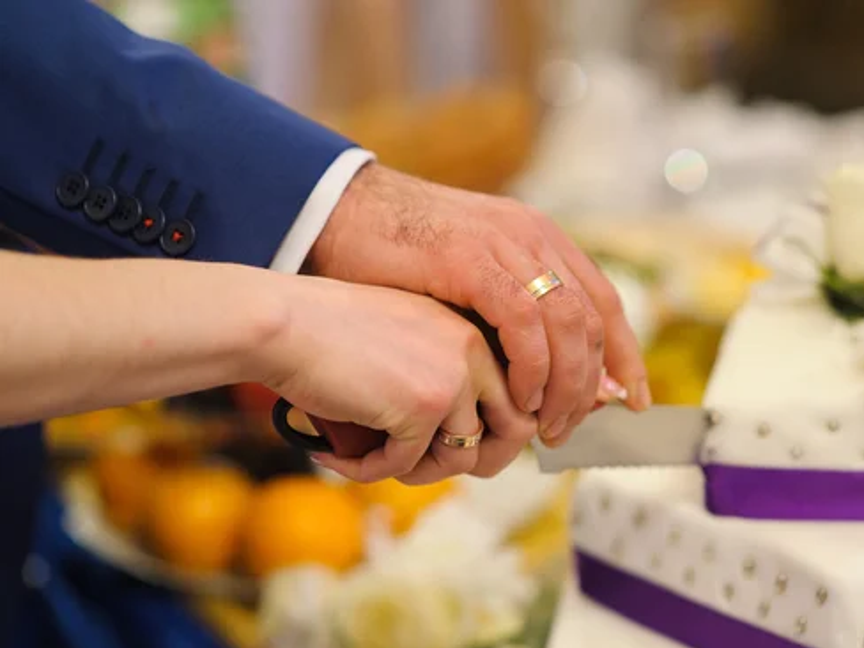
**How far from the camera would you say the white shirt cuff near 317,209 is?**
33.3 inches

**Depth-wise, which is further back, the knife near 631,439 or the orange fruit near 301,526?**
The orange fruit

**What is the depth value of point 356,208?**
33.4 inches

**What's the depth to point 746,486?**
31.9 inches

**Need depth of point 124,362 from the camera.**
27.6 inches

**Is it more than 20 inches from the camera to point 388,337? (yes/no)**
Yes

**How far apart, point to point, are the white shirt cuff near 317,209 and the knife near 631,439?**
7.4 inches

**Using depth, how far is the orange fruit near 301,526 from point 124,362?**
16.4 inches

